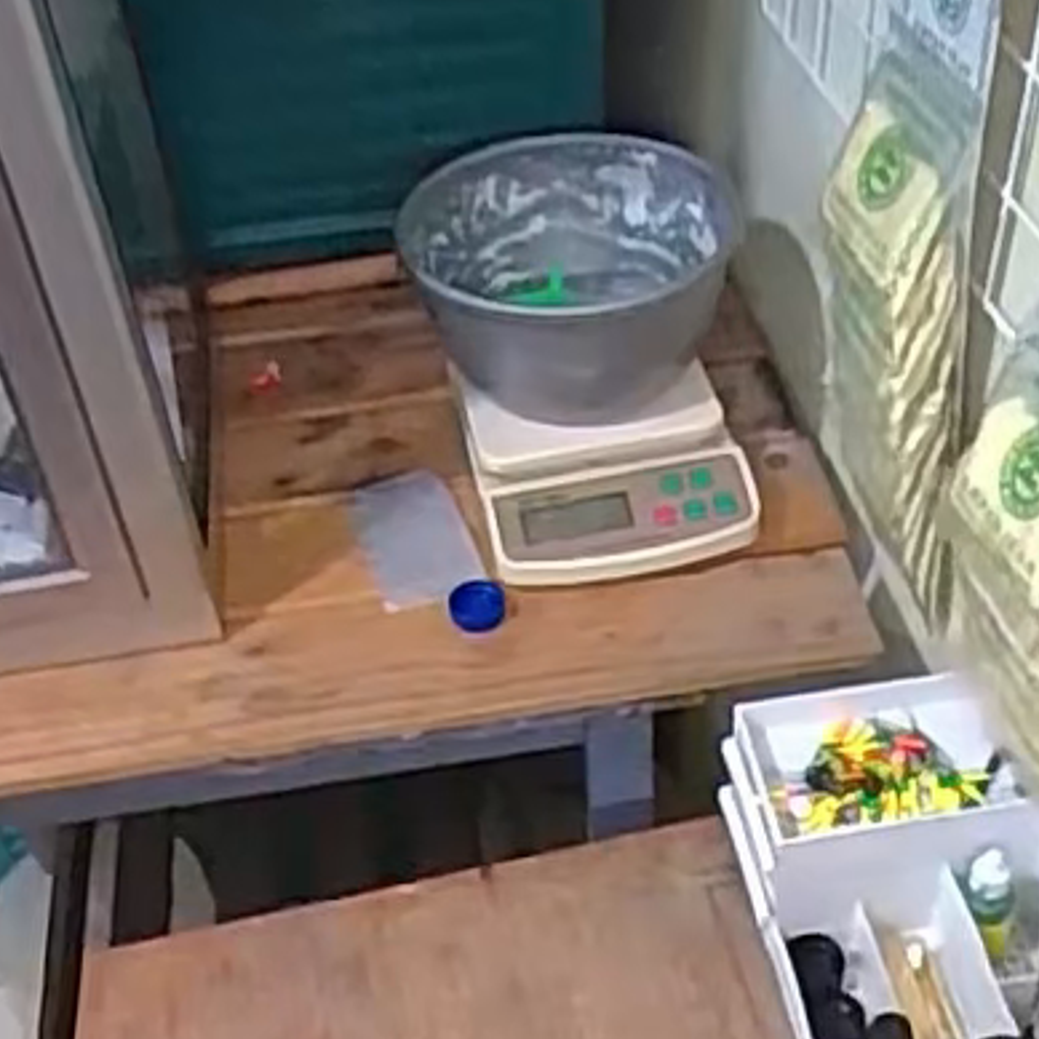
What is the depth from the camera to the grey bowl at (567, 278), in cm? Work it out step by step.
Edges: (393, 232), (741, 232)
True size across the view ≈ 20.7 cm
Size in the image = 741 − 393 = 348 px
Focal length ≈ 1510 px
Depth = focal length × true size ÷ size in the image = 1510 × 20.7 ÷ 348 = 89.8 cm
